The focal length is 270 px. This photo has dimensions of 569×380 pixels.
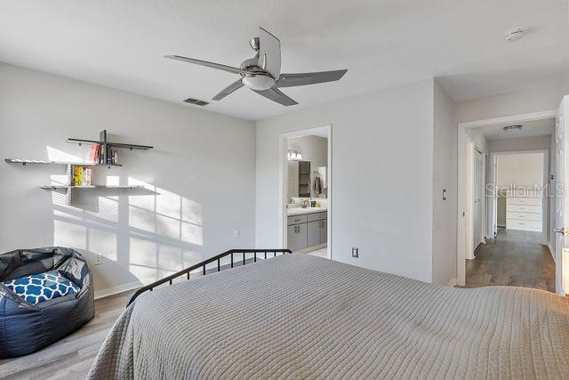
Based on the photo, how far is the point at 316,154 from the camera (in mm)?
6074

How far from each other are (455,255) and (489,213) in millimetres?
3982

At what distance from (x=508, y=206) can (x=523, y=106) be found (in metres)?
6.26

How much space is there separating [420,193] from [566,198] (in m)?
1.08

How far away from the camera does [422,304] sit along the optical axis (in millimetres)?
1437

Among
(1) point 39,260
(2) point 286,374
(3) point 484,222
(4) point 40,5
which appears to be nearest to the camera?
(2) point 286,374

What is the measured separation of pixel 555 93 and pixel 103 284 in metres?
5.37

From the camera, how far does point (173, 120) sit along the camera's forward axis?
3.68m

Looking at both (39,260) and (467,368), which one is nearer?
(467,368)

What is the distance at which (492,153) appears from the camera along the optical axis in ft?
20.9

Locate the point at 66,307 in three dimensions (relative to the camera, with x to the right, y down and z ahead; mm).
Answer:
(-1832, 985, 2248)

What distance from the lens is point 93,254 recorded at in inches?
119

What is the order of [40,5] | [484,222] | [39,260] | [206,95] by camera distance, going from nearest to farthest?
[40,5] < [39,260] < [206,95] < [484,222]

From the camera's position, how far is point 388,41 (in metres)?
2.10

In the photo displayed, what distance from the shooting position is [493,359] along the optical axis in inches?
36.7

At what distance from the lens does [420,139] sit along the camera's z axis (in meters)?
2.86

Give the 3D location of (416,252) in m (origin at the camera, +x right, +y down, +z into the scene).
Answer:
(1.43, 0.67, 2.89)

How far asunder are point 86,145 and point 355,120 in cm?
314

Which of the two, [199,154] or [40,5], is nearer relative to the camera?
[40,5]

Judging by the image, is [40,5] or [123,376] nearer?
[123,376]

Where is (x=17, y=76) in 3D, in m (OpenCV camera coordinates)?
(-2.56, -1.09, 2.56)

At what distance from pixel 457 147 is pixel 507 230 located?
5.91m

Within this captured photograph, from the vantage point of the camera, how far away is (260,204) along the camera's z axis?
15.3ft
